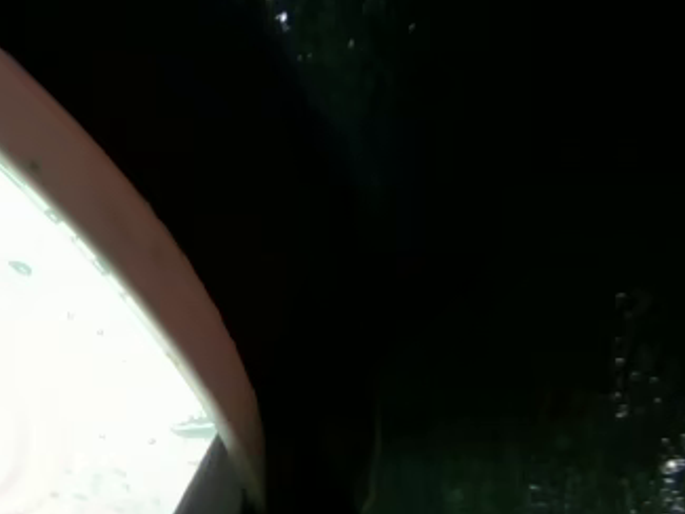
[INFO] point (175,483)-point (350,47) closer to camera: point (350,47)
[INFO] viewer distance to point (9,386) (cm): 10.3
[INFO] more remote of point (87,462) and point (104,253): point (87,462)
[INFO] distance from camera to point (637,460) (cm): 9.6
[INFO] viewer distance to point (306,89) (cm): 7.0
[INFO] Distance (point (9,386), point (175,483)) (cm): 3.0
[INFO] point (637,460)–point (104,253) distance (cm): 7.3
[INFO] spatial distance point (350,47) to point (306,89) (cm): 0.7
